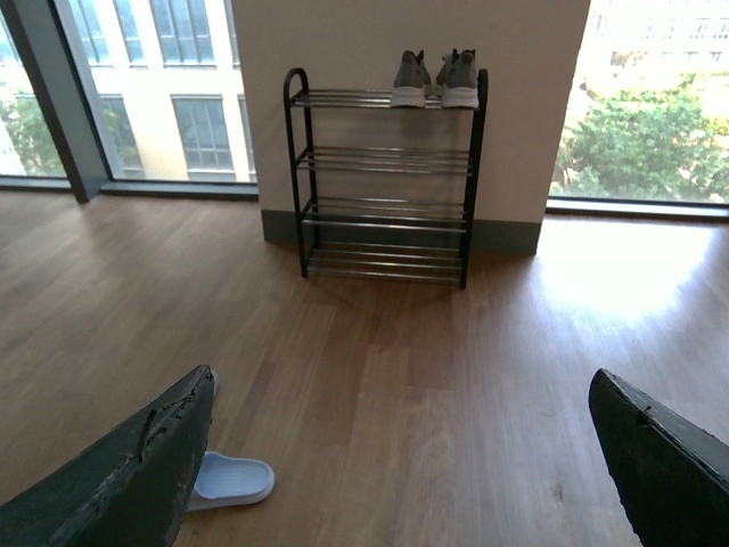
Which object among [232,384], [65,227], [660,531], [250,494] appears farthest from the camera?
[65,227]

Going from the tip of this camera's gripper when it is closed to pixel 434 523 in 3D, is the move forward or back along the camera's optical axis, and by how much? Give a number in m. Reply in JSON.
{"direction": "forward", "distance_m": 0.562}

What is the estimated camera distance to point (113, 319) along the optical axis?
1.063 m

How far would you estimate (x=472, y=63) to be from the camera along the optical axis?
102.5 centimetres

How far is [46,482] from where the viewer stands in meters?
0.065

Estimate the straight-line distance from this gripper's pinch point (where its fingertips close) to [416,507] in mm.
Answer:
670

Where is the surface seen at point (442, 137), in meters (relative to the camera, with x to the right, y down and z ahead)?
(0.208, -0.379, 1.214)

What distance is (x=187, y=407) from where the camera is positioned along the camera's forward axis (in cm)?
8.5

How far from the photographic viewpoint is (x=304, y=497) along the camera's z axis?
69.6 centimetres

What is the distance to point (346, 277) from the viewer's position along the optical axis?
3.994 ft

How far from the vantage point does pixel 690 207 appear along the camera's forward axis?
152.7 cm

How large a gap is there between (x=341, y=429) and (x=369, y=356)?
197mm

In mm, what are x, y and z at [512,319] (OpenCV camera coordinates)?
(347, 97, 1068)

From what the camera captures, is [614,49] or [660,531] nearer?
[660,531]

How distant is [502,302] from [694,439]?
108.9 centimetres

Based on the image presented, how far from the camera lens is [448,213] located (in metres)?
1.307

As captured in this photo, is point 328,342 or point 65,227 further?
point 65,227

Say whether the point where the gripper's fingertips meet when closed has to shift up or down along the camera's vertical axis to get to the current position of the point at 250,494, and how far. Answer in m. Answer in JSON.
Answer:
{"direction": "down", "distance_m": 0.304}

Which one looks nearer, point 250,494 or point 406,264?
point 250,494

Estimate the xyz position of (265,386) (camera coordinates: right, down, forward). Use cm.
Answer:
(-19.4, 21.2, 88.9)

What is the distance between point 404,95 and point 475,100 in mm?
160

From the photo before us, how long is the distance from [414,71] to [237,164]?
3.077 feet

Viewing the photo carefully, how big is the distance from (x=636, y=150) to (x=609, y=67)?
28.9 cm

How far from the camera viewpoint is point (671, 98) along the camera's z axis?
1.369 metres

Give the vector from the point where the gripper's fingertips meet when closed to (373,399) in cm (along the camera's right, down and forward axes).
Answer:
(0.8, 20.8, 76.4)

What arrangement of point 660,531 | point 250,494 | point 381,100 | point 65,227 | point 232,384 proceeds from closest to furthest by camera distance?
1. point 660,531
2. point 250,494
3. point 232,384
4. point 381,100
5. point 65,227

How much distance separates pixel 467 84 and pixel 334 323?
24.24 inches
